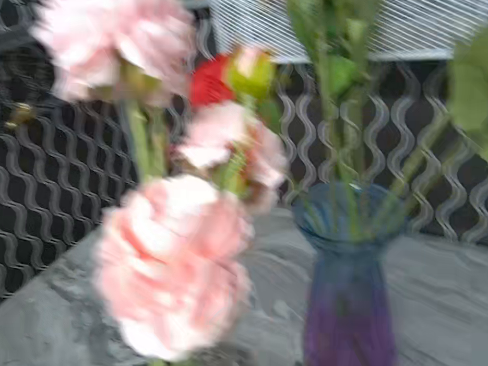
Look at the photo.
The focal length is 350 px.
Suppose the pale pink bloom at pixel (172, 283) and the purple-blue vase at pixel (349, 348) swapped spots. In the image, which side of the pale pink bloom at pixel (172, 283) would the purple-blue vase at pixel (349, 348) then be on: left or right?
left
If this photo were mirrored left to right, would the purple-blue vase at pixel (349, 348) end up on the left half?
yes
